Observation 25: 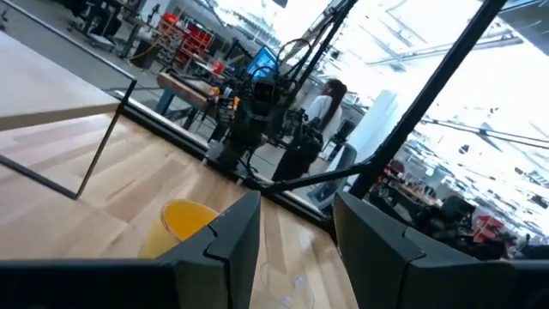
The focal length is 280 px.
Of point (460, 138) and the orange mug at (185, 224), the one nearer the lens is the orange mug at (185, 224).
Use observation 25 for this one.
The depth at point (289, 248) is 0.61 m.
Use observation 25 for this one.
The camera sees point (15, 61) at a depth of 0.26 m.
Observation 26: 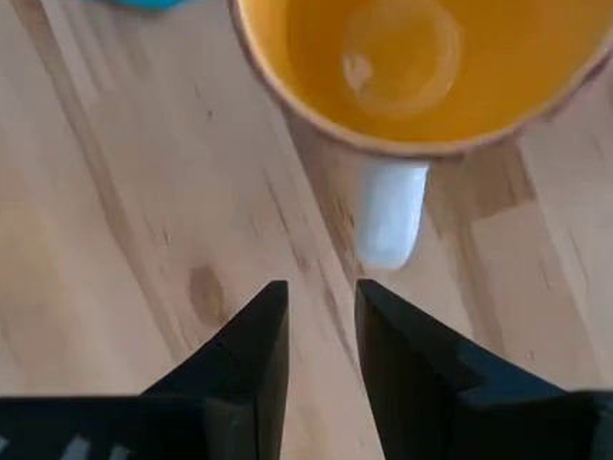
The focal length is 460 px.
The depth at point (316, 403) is 0.22 m.
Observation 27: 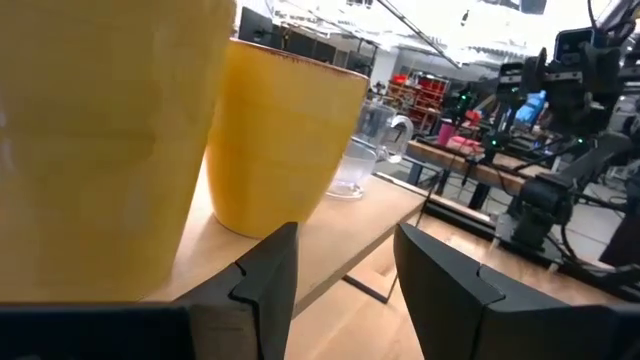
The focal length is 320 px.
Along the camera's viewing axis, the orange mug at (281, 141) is 0.16 m out.
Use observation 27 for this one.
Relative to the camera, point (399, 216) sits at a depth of 0.28 m.
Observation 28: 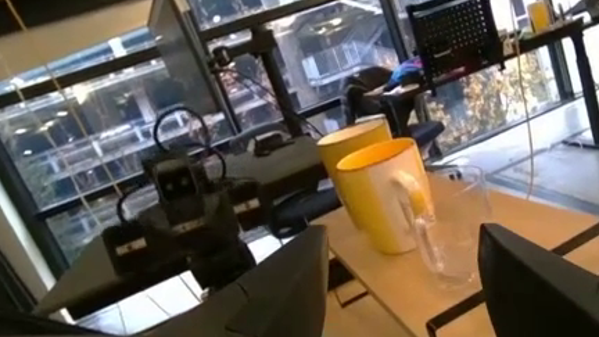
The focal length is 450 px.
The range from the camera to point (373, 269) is 0.45 m.
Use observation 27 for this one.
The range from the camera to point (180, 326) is 0.03 m.
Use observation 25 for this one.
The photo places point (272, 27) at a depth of 4.08 m.
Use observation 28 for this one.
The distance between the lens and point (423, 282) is 0.39 m.
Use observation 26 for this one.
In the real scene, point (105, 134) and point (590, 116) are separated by 0.21 m, point to point.
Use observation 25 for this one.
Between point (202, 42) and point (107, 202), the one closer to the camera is point (107, 202).
